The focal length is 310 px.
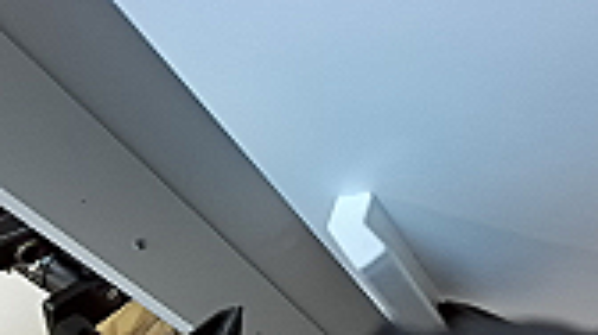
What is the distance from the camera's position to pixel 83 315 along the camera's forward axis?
272 millimetres

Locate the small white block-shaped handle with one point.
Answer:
(379, 254)
